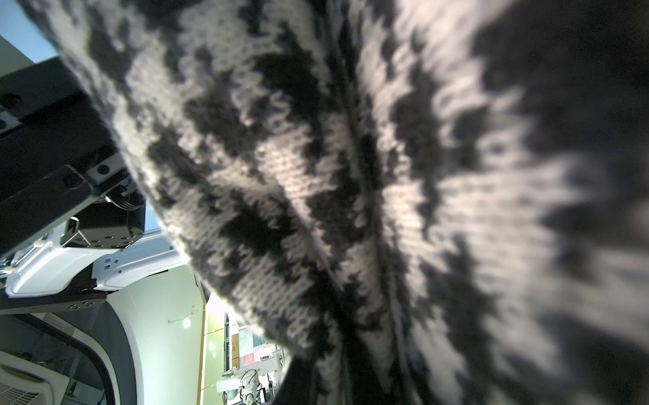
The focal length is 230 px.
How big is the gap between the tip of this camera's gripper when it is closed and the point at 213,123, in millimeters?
83

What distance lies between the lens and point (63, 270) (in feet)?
1.024

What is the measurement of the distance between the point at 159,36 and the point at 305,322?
0.083 meters

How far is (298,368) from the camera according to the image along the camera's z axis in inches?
2.68

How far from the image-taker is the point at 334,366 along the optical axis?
72 mm

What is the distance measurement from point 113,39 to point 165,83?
0.015 metres

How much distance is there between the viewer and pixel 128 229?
0.802 ft

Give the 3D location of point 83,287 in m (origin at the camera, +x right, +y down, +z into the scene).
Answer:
(-0.366, 0.131, 0.347)

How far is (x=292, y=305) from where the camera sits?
0.076m

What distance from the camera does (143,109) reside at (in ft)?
0.190

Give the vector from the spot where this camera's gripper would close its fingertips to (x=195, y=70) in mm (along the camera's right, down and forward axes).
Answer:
(-31, -78, -42)

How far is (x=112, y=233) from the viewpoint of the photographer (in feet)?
0.786

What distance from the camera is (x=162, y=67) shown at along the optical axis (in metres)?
0.053

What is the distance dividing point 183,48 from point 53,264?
42.6cm

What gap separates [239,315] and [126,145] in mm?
60

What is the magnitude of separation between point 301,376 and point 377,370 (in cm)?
2.9

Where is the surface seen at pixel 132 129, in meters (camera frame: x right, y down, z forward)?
(-0.051, -0.017, 0.061)

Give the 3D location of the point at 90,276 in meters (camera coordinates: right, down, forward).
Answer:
(-0.355, 0.116, 0.346)

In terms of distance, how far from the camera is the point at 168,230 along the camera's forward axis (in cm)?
7.5
